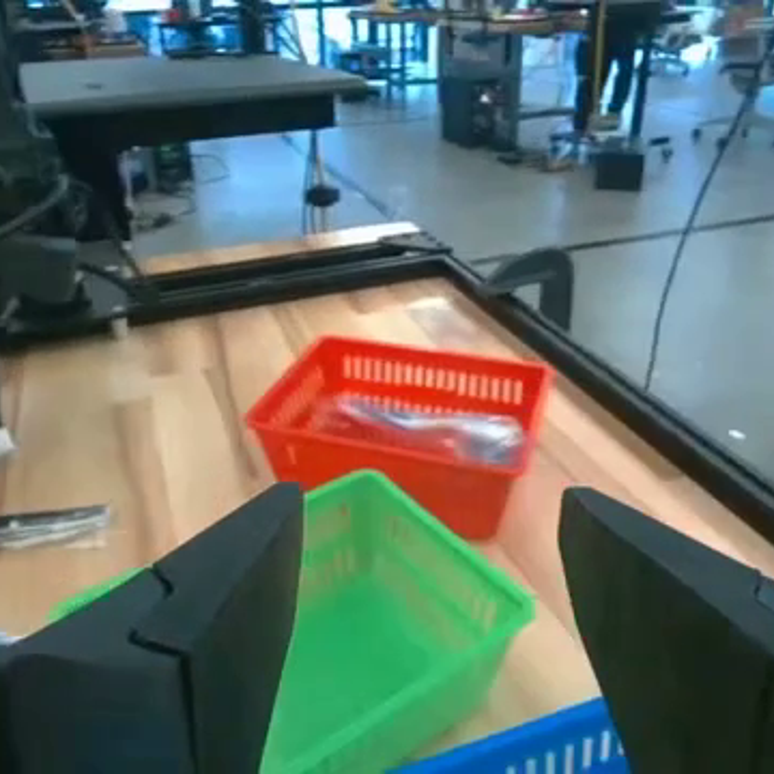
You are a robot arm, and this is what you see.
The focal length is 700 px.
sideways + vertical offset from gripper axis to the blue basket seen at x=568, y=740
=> 52mm right, 135mm down.
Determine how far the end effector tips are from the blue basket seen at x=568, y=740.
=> About 165mm.
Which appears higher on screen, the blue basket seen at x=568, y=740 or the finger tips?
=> The finger tips.
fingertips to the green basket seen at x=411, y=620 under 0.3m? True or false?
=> True.
